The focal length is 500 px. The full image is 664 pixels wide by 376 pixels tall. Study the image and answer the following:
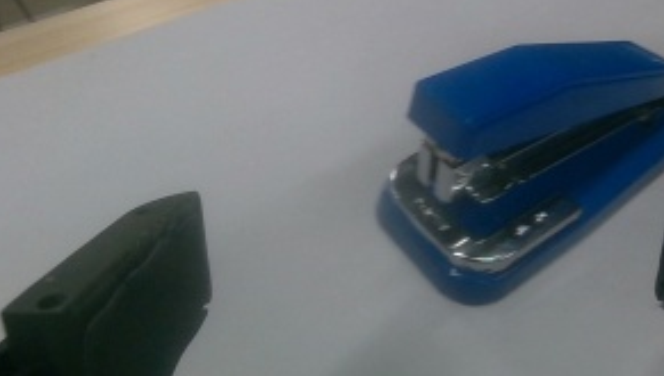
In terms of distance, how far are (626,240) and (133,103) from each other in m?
0.215

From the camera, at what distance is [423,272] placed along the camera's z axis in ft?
0.525

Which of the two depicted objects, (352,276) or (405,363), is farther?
(352,276)

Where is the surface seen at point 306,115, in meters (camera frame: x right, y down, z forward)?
(-0.011, -0.032, 0.222)

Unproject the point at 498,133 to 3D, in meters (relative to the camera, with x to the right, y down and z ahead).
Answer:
(0.044, -0.015, 0.128)

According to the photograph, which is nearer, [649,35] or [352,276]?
[352,276]

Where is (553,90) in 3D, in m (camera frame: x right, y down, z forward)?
(0.063, -0.028, 0.134)

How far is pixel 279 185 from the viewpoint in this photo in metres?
0.194

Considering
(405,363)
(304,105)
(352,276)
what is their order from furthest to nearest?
(304,105)
(352,276)
(405,363)

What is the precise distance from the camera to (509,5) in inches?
10.80

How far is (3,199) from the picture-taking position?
0.204 meters

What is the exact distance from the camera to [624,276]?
0.152 metres

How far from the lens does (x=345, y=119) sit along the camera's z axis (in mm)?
218

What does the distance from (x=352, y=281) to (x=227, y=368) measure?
0.045 metres

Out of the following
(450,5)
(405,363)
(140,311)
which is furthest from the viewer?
(450,5)

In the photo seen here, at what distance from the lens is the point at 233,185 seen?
0.197 m

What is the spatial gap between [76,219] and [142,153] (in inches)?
1.47

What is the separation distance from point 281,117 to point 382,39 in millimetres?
77

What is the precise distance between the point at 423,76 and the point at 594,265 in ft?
0.395

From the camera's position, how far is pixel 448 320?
14.9cm

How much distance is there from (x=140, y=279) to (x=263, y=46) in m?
0.211

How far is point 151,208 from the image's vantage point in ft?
0.276
